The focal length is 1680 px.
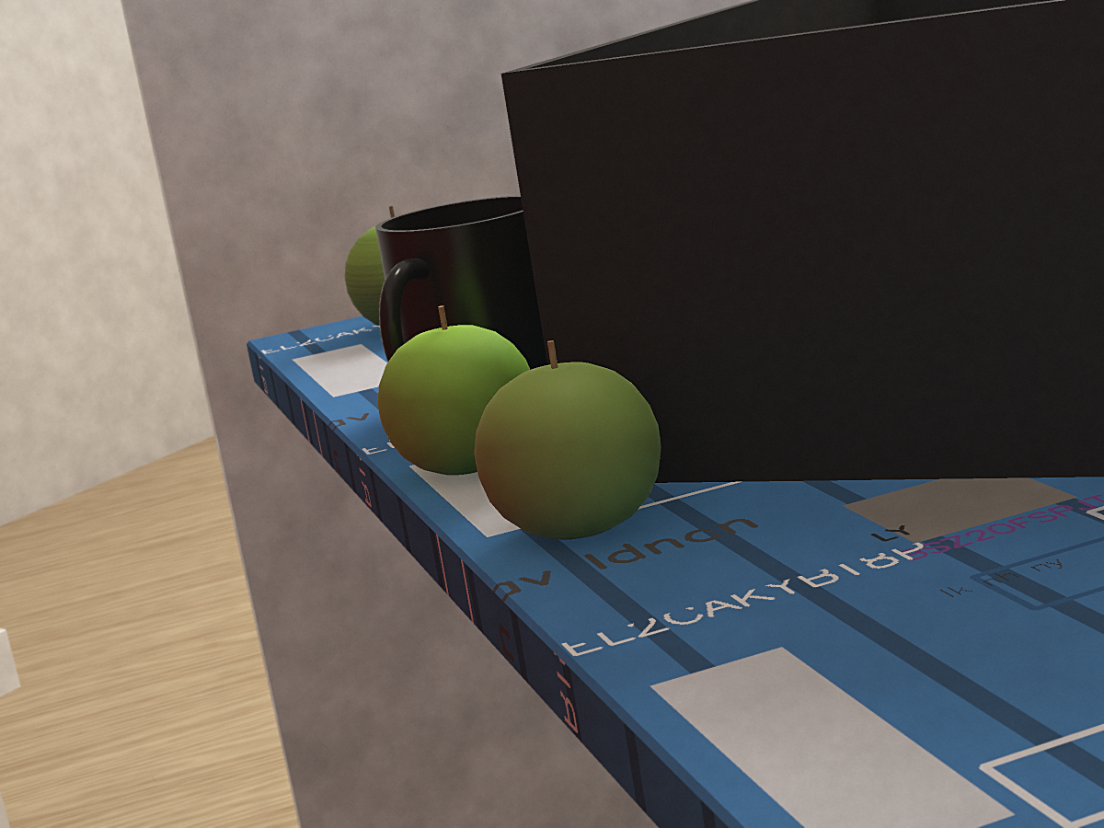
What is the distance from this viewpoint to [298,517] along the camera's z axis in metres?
1.381

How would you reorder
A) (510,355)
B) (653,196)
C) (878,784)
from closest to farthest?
(878,784), (653,196), (510,355)

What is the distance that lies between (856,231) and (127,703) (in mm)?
2152

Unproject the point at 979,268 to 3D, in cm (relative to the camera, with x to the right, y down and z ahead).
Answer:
(15.4, -5.2, 60.6)

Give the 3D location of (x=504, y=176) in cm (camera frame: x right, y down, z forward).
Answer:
(-3.9, -19.5, 138.1)

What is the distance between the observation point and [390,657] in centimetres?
143.2

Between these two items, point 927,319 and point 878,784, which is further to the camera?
point 927,319

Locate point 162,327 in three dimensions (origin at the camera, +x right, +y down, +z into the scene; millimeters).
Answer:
(-917, -202, 3965)

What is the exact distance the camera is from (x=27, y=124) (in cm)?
364.6

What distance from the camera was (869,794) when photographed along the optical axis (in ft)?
1.372

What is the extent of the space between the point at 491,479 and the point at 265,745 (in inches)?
71.77

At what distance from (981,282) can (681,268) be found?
0.114m

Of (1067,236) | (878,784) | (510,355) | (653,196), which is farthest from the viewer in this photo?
(510,355)

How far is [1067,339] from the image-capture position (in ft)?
1.972

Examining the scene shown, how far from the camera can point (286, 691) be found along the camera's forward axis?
4.619 ft

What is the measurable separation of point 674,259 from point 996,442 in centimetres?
14.0

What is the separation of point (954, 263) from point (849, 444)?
0.270 ft

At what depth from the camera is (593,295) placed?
2.200ft

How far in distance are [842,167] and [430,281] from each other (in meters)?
0.251

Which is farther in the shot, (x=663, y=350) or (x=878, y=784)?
(x=663, y=350)

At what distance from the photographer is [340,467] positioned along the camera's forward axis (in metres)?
0.859

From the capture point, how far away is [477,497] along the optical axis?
703 millimetres
